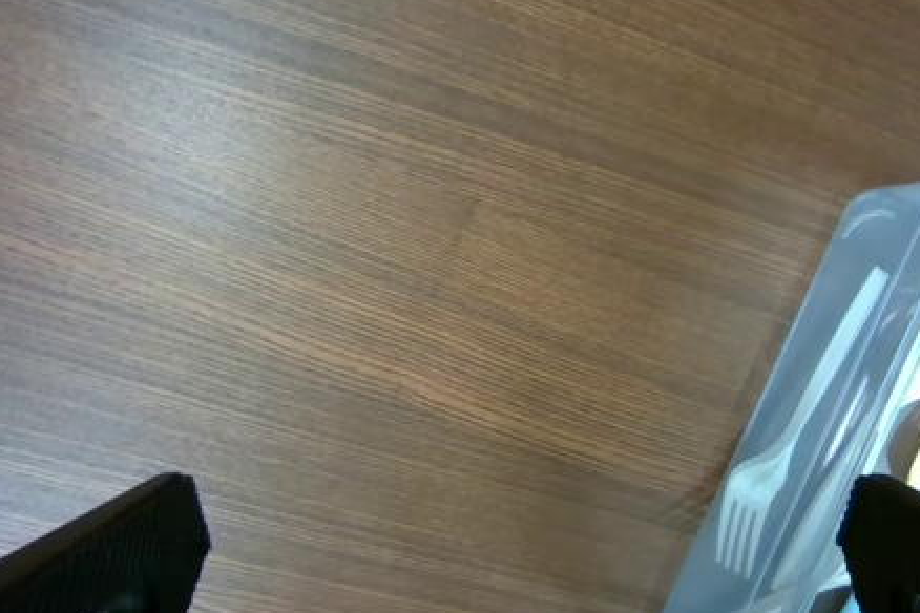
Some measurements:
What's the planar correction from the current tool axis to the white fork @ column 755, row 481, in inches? 4.5 in right, 7.0 in down
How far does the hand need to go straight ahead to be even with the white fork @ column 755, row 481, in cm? 19.2 cm
